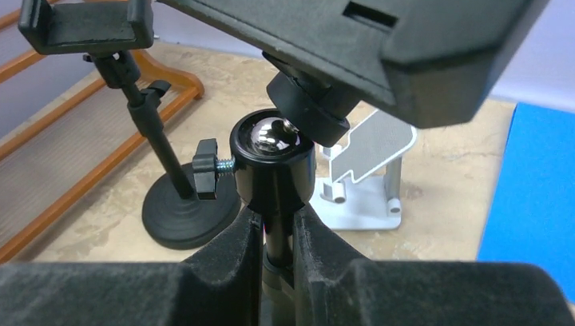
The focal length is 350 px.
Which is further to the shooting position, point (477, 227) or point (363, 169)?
point (477, 227)

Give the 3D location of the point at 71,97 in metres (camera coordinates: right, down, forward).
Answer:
(-0.344, -0.104, 0.544)

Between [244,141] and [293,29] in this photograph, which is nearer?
[293,29]

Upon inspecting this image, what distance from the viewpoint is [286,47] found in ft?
0.220

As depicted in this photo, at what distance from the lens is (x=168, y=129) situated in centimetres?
49.0

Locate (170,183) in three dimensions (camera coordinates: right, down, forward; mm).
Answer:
(-134, 23, 395)

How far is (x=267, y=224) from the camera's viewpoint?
0.412ft

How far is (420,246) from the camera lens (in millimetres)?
330

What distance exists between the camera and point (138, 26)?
0.213 metres

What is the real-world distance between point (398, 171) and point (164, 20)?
56.0 centimetres

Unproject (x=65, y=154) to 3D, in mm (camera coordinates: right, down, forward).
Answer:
(-303, -11, 463)

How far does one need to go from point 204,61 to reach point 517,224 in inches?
20.28

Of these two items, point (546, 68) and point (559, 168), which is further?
point (546, 68)

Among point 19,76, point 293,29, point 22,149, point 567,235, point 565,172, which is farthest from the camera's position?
point 19,76

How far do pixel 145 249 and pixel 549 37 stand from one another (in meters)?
0.513

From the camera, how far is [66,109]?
0.526 m

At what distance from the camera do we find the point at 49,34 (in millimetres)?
213

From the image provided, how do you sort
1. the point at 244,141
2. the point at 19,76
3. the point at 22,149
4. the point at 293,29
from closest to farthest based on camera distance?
the point at 293,29 < the point at 244,141 < the point at 22,149 < the point at 19,76

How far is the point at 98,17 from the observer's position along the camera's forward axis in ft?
0.726

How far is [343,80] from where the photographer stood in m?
0.062

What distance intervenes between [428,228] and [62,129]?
50.7cm

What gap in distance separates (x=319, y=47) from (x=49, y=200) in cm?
45.1

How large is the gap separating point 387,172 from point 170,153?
0.204 meters
